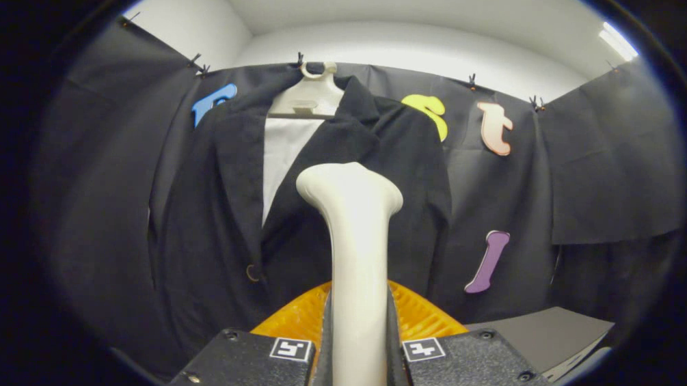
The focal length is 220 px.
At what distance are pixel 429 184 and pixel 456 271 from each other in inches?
24.81

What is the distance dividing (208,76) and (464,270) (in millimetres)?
1644

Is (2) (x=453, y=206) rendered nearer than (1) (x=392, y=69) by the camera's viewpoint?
Yes

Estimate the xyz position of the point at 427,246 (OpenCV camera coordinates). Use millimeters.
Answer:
(97, 72, 236)

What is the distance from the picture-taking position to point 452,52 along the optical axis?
108.4cm

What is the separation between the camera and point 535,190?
0.69 metres

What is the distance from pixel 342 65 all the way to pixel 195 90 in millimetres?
793

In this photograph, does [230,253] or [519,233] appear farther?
[519,233]

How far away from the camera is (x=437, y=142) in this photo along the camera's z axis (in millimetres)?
287

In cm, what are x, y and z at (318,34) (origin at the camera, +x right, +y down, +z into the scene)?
(-25.2, -153.1, 136.6)

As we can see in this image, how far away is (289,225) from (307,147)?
105 mm

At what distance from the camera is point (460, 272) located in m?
0.69

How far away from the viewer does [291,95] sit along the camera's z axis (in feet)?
1.02

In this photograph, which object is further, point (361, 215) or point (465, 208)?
point (465, 208)

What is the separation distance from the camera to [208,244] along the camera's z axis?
0.23 metres

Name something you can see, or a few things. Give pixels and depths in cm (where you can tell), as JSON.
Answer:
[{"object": "grey counter", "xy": [547, 335]}, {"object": "white shirt", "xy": [282, 149], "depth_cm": 27.0}, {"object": "jacket", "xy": [220, 218], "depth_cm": 24.2}, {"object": "button", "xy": [252, 272], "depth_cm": 22.1}, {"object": "pale hanger", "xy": [310, 97]}, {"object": "steamer", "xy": [355, 273], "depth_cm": 11.4}]

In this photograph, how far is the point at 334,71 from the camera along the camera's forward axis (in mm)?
339

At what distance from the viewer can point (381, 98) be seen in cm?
32.1
